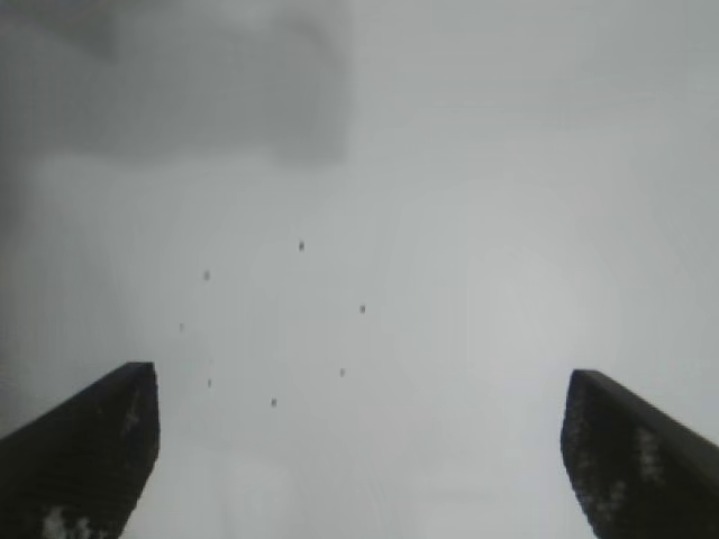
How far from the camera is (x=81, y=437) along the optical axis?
90 millimetres

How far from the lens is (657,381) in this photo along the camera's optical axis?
0.323 metres

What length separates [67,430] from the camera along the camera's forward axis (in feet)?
0.292

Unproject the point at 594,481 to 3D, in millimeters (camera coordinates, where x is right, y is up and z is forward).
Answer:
(43, -42, 109)

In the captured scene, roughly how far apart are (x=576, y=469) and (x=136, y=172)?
0.262 meters

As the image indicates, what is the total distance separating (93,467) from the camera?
9.4cm

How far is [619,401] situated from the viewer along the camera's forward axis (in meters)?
0.103

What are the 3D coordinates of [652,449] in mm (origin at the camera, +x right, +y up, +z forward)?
(45, -30, 91)

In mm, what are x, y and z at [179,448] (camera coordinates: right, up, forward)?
(-105, -109, 330)

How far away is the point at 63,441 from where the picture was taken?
8.7 centimetres

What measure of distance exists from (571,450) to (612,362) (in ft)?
0.735

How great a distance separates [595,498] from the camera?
0.109 metres

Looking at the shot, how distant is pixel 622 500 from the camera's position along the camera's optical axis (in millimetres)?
100

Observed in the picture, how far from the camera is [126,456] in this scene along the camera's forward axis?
0.348 feet
